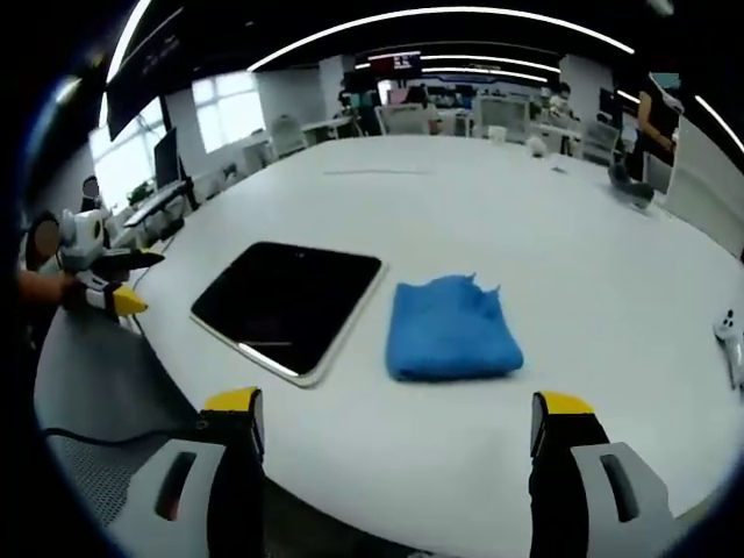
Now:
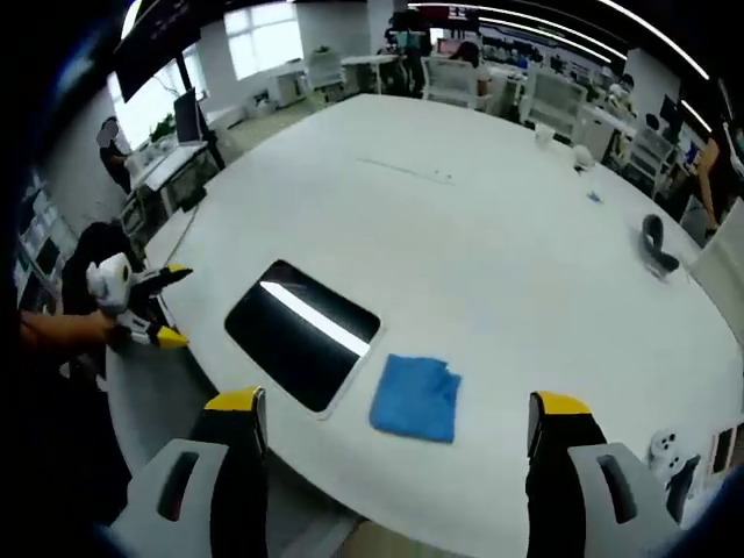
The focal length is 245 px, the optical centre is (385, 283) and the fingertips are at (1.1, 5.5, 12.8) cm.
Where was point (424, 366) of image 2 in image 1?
[445, 286]
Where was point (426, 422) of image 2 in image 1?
[472, 347]
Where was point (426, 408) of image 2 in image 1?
[465, 332]
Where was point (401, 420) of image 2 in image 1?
[436, 352]
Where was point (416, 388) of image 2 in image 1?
[443, 310]
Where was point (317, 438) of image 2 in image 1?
[308, 419]
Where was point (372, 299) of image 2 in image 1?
[369, 251]
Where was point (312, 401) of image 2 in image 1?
[297, 361]
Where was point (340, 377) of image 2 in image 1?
[335, 324]
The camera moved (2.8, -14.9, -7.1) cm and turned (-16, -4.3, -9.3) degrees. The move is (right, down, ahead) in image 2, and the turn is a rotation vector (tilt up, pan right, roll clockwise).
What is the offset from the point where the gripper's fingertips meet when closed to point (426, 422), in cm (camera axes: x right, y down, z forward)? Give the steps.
Match in image 1: (472, 347)
Lens distortion: too large to triangulate
Depth ≈ 24.4 cm
Right of the camera ≈ 4.6 cm
Down from the camera ≈ 15.9 cm
Offset = (right, down, depth) - fingertips = (4.6, 15.9, 24.4) - (1.1, 5.5, 12.8) = (3.5, 10.4, 11.6) cm
Is that point where the fingertips would close? no
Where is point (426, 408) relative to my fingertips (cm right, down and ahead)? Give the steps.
Match in image 1: (465, 332)
Lens distortion: too large to triangulate
Depth ≈ 25.4 cm
Right of the camera ≈ 4.7 cm
Down from the camera ≈ 14.5 cm
Offset = (right, down, depth) - fingertips = (4.7, 14.5, 25.4) - (1.1, 5.5, 12.8) = (3.6, 9.0, 12.6) cm
Is that point where the fingertips would close? no
